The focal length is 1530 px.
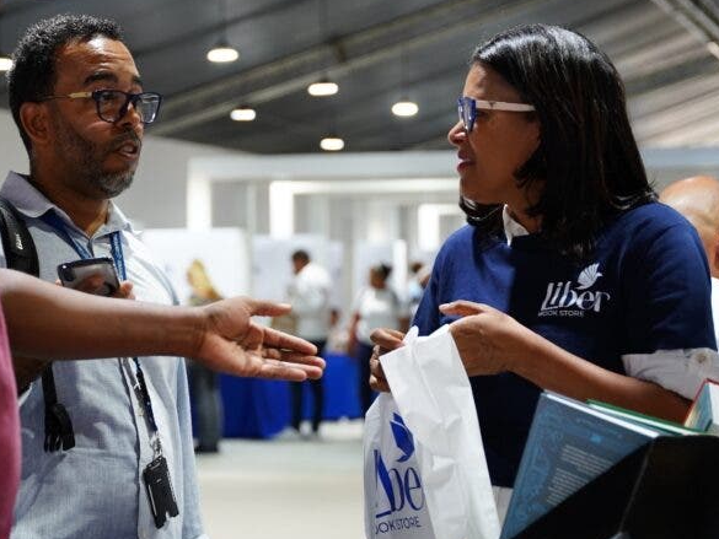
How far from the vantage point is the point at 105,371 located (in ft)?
6.85

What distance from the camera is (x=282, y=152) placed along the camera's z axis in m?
22.1

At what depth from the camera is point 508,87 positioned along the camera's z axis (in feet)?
6.85

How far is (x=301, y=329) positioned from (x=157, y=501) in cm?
1071

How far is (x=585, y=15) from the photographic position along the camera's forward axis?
56.9 feet

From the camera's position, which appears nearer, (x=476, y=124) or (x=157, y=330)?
(x=157, y=330)

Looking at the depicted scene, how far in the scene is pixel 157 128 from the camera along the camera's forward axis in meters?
17.9

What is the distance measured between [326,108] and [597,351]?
1802cm

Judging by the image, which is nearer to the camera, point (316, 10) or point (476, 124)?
point (476, 124)

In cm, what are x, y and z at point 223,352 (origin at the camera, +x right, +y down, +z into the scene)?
(-14, 8, 155)

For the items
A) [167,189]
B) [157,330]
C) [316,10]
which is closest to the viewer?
[157,330]

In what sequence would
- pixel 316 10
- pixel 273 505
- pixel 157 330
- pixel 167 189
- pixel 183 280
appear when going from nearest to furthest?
pixel 157 330, pixel 273 505, pixel 183 280, pixel 316 10, pixel 167 189

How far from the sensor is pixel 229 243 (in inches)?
498

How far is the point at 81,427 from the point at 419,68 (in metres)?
16.3

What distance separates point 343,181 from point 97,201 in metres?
15.9

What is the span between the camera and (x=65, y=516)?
6.60ft

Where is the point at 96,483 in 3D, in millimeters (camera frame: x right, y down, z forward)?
(-352, 287, 2034)

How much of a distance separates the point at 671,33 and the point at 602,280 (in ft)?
60.6

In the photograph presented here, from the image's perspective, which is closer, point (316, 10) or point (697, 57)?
point (316, 10)

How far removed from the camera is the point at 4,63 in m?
12.9

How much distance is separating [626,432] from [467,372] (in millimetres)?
596

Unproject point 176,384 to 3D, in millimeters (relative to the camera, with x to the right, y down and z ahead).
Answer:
(-272, 172, 2272)

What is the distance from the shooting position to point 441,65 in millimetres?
18033
